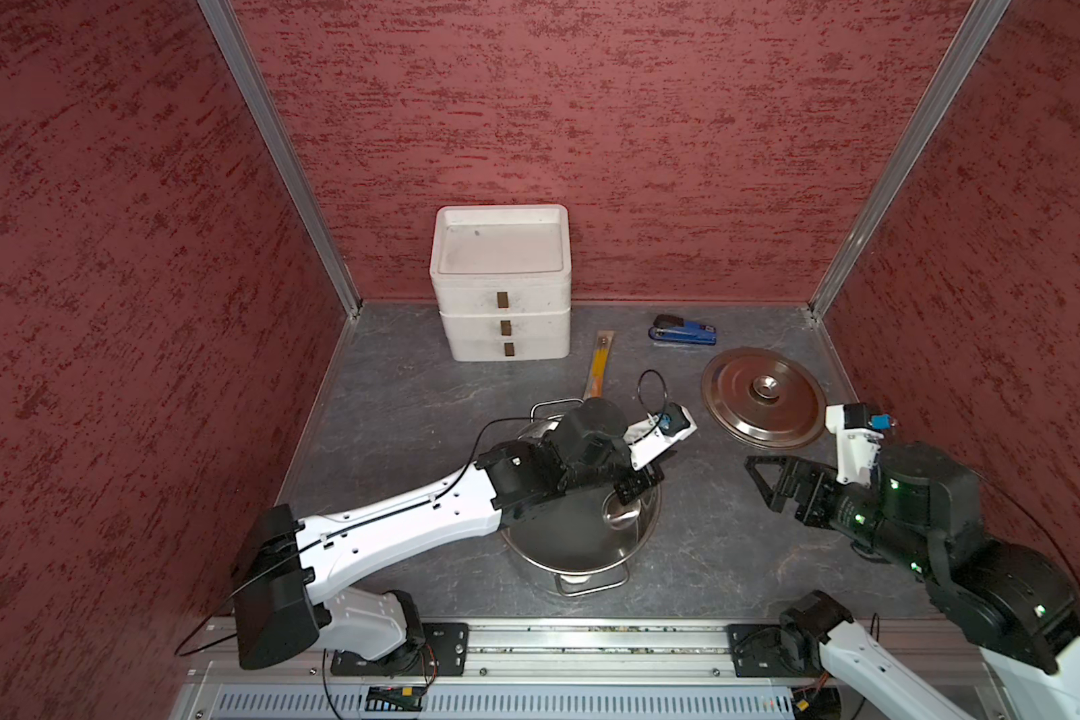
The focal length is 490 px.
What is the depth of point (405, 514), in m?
0.458
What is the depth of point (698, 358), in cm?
113.2
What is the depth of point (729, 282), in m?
1.221
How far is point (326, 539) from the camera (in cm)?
42.7
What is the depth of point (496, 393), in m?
1.066
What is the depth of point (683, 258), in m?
1.167
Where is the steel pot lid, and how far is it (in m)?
(765, 398), 1.038 m
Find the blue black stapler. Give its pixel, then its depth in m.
(675, 330), 1.149 m
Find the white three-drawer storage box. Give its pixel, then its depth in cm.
(501, 276), 93.1 cm
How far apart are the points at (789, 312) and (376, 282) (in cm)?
104.1
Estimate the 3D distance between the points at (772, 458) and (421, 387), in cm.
75.2
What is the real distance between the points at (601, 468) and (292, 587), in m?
0.325
